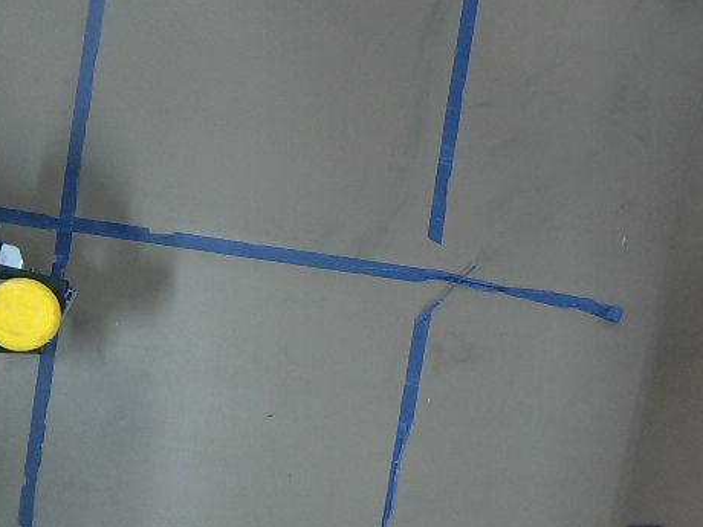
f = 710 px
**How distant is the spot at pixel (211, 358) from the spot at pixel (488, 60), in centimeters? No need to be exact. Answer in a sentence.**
The real-world distance between the spot at pixel (488, 60) and the spot at pixel (211, 358) is approximately 27 cm.

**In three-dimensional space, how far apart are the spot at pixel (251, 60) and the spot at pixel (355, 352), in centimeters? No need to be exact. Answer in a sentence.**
From the spot at pixel (251, 60) to the spot at pixel (355, 352) it is 20 cm.

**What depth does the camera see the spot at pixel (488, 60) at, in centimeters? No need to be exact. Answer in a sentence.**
The camera sees the spot at pixel (488, 60) at a depth of 48 cm.

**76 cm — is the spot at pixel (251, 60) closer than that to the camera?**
Yes

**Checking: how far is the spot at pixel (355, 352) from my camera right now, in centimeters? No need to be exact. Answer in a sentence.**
The spot at pixel (355, 352) appears at a camera distance of 48 cm.

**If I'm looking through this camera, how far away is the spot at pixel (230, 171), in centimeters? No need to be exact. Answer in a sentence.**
In camera coordinates, the spot at pixel (230, 171) has a depth of 47 cm.

